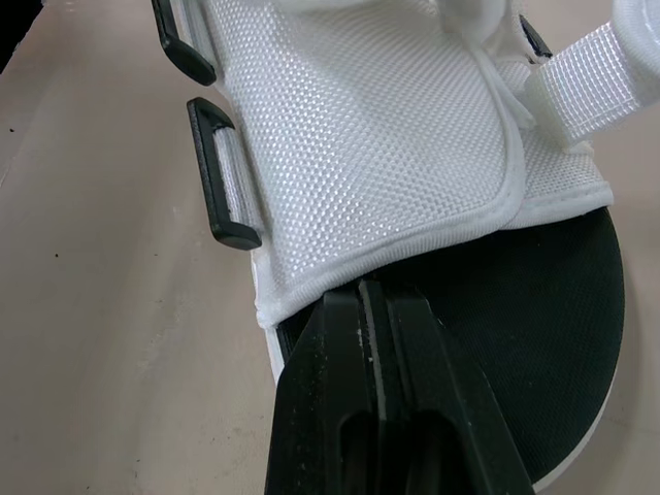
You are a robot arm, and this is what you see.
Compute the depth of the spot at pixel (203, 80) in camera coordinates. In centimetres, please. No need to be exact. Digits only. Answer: 11
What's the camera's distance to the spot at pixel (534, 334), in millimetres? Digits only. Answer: 99
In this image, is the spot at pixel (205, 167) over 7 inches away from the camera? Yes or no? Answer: no
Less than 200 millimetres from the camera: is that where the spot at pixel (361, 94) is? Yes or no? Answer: yes
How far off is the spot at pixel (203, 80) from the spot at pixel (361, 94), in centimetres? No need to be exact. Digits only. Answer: 4
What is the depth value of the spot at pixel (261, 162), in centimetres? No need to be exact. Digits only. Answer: 10
